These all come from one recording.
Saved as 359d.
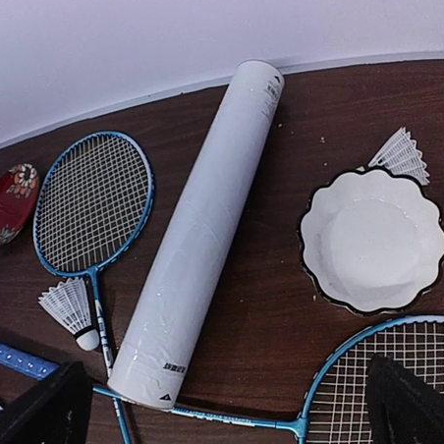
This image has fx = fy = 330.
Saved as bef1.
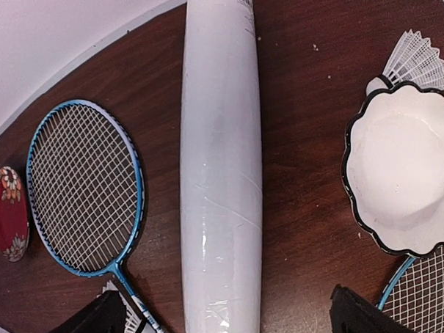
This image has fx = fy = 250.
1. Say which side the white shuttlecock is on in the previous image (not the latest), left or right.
left
